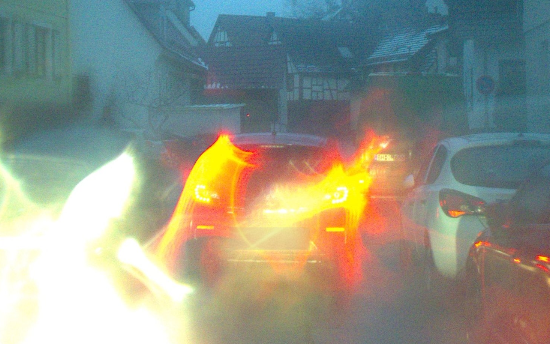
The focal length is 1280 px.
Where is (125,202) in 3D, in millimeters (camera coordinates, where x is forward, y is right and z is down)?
(13381, -1558, 317)

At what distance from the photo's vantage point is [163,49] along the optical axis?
55.9 m

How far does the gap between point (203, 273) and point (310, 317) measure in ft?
3.40

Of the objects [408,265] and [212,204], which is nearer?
[408,265]

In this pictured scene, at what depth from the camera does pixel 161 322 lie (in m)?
11.2

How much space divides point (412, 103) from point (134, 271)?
958 cm

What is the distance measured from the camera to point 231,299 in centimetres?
1153

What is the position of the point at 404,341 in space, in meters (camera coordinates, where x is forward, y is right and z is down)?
(9.22, 0.93, 1.21)

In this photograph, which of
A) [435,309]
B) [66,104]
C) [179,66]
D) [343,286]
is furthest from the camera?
[179,66]

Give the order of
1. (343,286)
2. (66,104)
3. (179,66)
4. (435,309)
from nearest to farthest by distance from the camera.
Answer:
1. (435,309)
2. (343,286)
3. (66,104)
4. (179,66)

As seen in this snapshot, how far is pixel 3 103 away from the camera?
33.3m

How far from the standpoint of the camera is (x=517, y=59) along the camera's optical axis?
44.7 meters

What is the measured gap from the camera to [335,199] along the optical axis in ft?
38.4

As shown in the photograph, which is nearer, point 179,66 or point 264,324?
point 264,324

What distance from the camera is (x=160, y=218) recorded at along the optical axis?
38.3 feet

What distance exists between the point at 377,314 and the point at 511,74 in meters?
28.4

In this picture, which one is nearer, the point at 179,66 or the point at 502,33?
the point at 502,33

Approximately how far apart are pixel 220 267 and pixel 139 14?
4530 cm

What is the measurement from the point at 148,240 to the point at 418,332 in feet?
15.5

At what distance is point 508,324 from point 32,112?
28482 millimetres

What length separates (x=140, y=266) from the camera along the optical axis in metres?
13.5

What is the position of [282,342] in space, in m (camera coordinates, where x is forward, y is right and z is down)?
(11.60, 0.07, 1.53)

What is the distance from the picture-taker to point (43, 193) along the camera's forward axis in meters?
13.1
